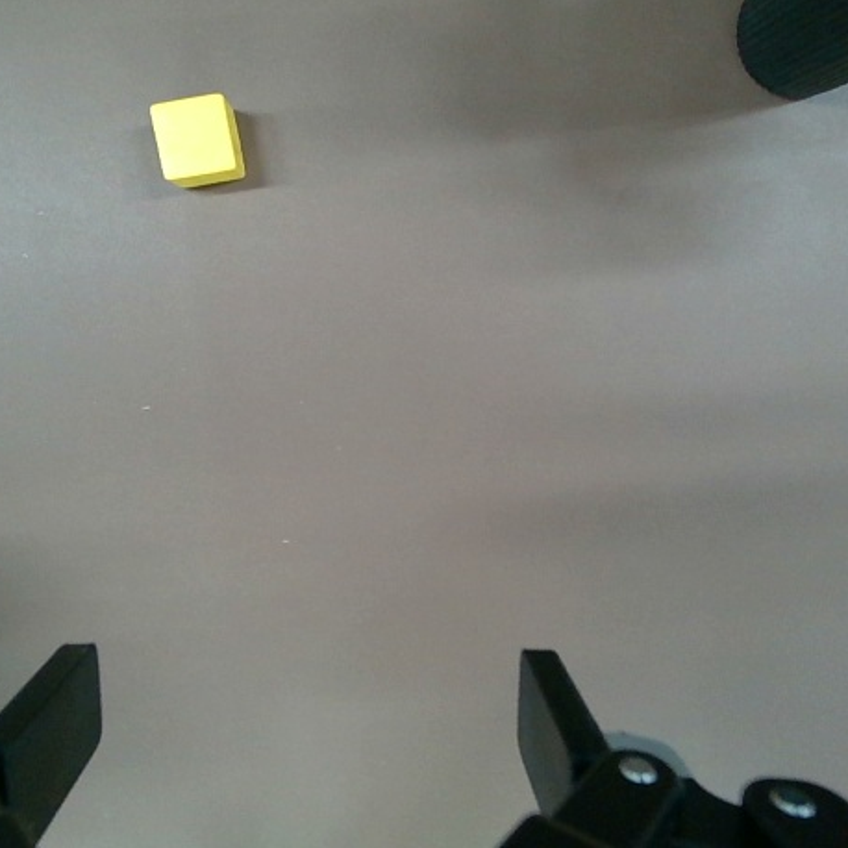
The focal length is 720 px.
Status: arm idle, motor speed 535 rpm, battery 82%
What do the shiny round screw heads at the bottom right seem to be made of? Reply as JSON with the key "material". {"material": "metal"}
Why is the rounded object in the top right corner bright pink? It isn't pink; the rounded object in the top right corner is very dark, almost black.
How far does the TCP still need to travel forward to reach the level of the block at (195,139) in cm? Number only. 33
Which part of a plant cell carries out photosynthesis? The chloroplast
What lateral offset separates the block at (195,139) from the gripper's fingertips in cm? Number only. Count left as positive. 10
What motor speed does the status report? 535 rpm
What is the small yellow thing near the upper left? It is a small cube-shaped block.
